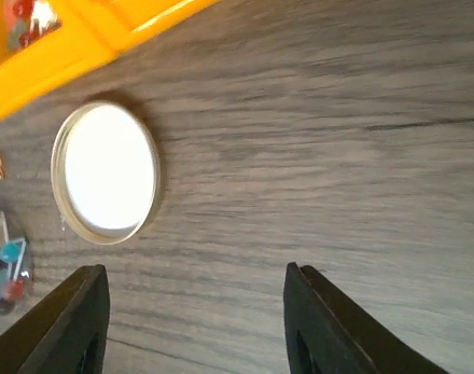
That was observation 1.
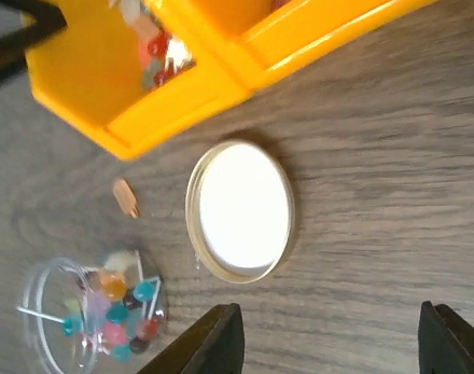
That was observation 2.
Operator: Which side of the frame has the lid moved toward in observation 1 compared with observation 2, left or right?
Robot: left
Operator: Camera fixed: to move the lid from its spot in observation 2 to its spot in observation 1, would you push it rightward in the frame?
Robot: no
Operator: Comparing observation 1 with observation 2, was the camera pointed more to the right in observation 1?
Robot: yes
